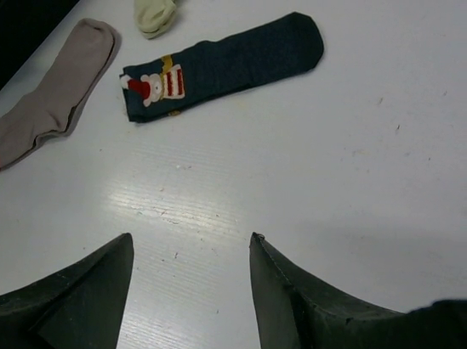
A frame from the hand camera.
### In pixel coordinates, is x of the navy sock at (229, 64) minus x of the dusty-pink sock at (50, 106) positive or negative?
positive

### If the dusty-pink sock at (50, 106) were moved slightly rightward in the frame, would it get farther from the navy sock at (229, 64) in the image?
no

